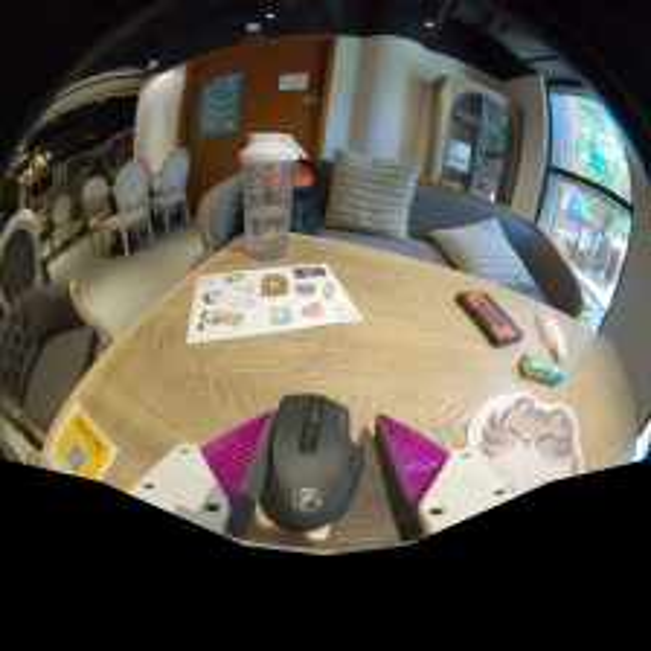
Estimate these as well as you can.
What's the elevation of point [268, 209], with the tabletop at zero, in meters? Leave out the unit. 0.095
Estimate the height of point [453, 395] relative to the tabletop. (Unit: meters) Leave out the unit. 0.000
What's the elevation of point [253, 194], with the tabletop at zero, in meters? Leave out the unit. 0.122
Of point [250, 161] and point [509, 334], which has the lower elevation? point [509, 334]
